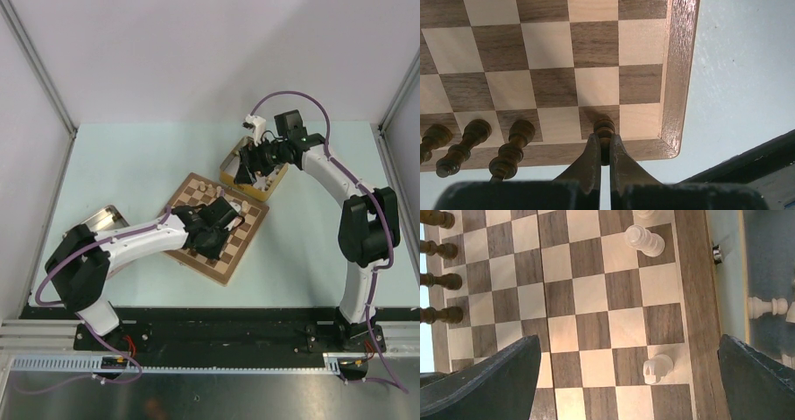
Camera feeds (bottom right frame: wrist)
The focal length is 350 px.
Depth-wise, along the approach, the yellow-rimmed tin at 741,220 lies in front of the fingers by nine centimetres.
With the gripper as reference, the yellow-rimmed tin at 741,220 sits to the right.
